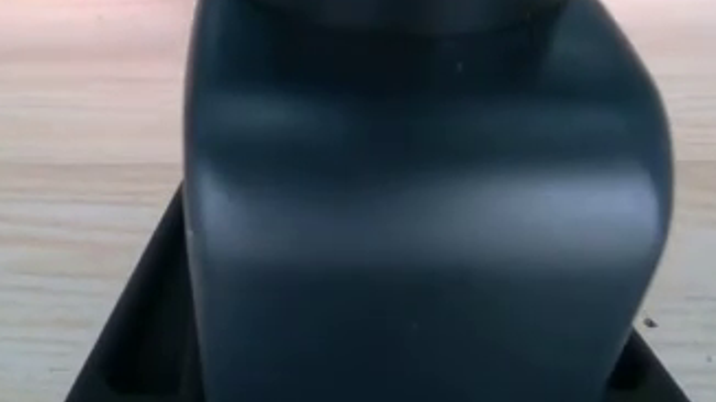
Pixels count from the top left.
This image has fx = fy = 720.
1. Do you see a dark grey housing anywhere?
yes
